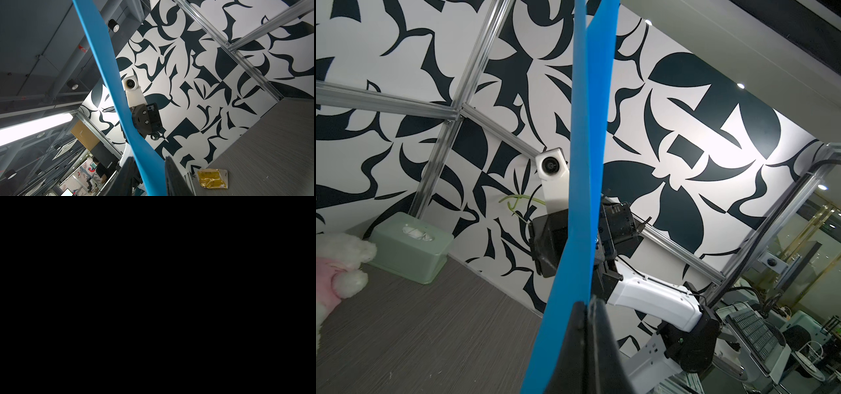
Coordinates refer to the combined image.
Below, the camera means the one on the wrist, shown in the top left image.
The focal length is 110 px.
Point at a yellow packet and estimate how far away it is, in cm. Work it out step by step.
Location: (212, 178)
Opposite edges: (197, 178), (228, 178)
Apparent size = 228 − 197 = 31 px
Real size ≈ 15.8 cm
Distance from the camera = focal length × real size / apparent size = 110 × 15.8 / 31 = 56.1 cm
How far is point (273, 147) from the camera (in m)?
0.49
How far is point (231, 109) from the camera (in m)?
0.71
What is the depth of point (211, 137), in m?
0.75
